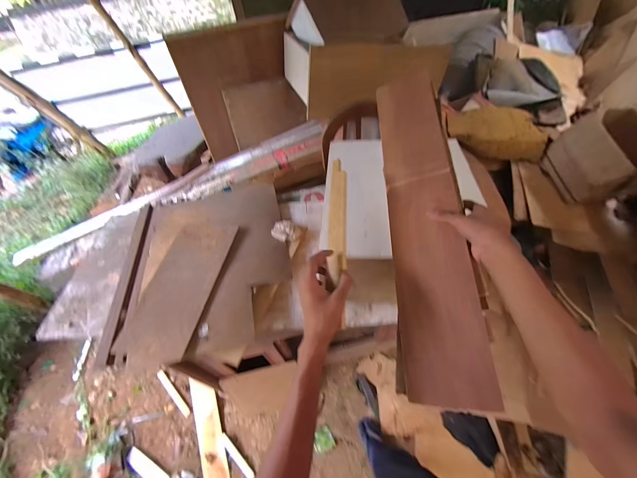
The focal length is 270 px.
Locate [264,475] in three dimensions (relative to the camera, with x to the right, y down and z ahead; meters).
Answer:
(-0.067, 0.292, 0.336)

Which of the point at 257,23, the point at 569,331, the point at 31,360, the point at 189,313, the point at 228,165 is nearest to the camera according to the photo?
the point at 569,331

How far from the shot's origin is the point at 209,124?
163.6 centimetres

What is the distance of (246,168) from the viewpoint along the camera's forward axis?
1.59 m

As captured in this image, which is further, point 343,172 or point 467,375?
point 343,172

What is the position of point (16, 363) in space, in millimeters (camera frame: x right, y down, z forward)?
(-2046, 842, 1841)

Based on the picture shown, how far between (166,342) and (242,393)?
0.73 meters

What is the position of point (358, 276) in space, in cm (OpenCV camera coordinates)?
(10.1, 9.3, 68.1)

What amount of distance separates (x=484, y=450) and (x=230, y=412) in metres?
1.23

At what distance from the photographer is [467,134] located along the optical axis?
1.13m

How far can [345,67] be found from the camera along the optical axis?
1109 millimetres

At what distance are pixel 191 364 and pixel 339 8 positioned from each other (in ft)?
5.31

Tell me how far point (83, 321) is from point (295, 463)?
2.693 feet

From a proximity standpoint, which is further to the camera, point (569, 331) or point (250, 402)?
point (250, 402)

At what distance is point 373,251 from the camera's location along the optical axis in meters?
0.60

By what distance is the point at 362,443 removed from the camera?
4.129ft

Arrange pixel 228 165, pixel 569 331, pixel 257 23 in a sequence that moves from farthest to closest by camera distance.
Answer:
1. pixel 228 165
2. pixel 257 23
3. pixel 569 331

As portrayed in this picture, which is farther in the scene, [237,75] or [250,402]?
[237,75]

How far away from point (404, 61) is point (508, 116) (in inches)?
19.32

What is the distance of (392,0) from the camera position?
1.28m

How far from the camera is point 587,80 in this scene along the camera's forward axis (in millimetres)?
1483

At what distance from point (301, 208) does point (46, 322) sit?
864 mm

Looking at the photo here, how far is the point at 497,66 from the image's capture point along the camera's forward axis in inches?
49.09
